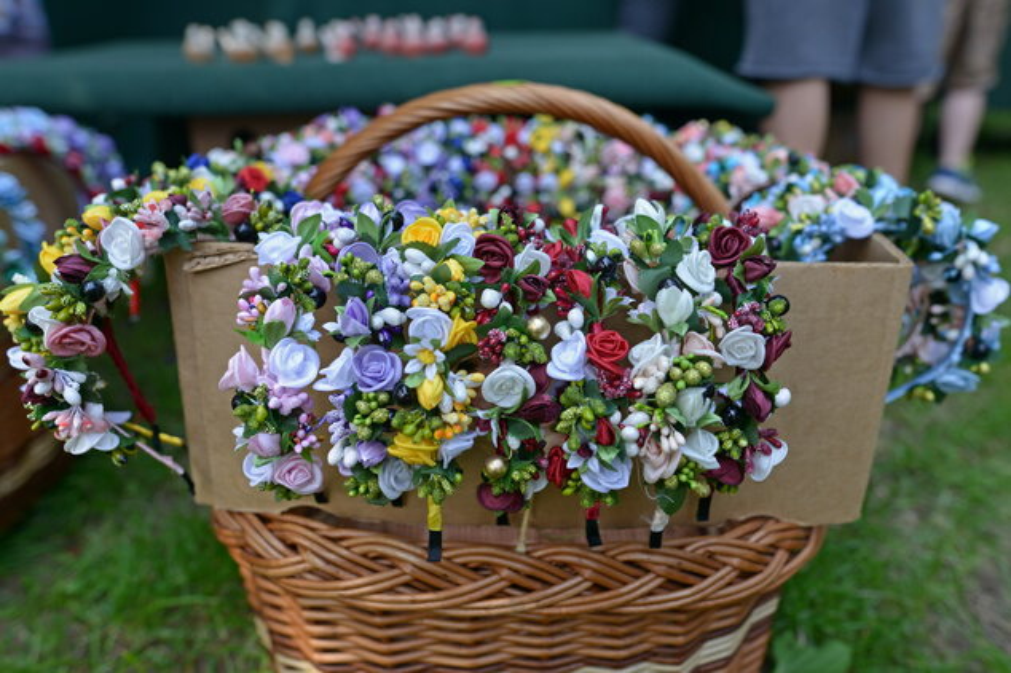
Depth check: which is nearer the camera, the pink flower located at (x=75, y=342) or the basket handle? the pink flower
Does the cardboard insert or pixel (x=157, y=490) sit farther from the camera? pixel (x=157, y=490)
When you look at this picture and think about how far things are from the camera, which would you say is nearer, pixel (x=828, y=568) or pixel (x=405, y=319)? pixel (x=405, y=319)
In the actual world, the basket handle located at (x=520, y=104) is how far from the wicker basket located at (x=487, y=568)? 29.3 centimeters
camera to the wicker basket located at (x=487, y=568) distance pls 64.1 centimeters
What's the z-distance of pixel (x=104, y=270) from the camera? 59.9 centimeters
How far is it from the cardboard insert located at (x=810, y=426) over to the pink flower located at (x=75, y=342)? 43.1 centimeters
